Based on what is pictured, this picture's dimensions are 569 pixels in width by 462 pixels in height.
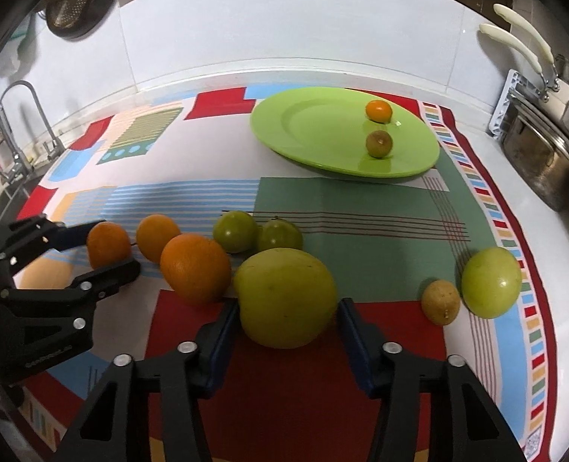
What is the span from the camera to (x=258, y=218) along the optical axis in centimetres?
17.2

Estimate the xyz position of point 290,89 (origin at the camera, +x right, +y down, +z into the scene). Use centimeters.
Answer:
(0.8, -20.4, 28.8)

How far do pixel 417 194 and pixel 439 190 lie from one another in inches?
1.28

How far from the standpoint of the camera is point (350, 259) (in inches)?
5.84

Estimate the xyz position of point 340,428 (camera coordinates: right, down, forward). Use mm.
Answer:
(29, 103, 85)

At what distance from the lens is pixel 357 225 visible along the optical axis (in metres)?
0.165

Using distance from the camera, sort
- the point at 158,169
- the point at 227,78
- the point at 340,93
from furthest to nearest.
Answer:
the point at 227,78 → the point at 340,93 → the point at 158,169

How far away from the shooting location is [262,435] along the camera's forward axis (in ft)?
0.277

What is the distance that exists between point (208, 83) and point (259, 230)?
33.5 cm

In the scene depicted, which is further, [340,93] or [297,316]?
[340,93]

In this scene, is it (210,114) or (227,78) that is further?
(227,78)

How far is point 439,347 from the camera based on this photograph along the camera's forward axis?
10.7 centimetres

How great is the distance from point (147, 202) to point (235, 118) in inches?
6.55

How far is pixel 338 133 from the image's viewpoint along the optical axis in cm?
24.0

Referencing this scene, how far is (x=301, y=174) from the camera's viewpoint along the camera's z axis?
0.201 metres

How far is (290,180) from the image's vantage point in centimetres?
19.7

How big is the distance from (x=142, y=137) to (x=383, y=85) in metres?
0.387

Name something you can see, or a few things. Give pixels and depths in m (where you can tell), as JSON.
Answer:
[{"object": "green plate", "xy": [316, 133], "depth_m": 0.240}, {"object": "little yellowish fruit", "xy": [440, 302], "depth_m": 0.105}, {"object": "faucet", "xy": [11, 141]}, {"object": "smaller green apple", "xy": [490, 287]}, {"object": "tiny orange fruit", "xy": [379, 110], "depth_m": 0.244}, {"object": "large yellow-green apple", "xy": [286, 294], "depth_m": 0.093}]
